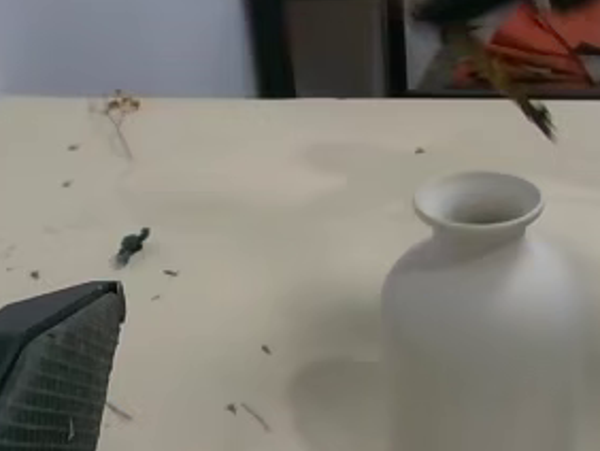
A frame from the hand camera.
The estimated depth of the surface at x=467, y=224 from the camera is 27.0cm.
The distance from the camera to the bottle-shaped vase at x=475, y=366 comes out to 27.8cm.
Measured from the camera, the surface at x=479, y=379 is 28.0cm away.
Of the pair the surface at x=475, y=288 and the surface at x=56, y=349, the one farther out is the surface at x=475, y=288.
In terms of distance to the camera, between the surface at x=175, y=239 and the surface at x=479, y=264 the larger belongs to the surface at x=175, y=239.
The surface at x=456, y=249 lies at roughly 27.9cm from the camera.
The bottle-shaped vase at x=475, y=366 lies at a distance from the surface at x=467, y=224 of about 4.9cm.
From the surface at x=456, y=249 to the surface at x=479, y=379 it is 4.5cm.
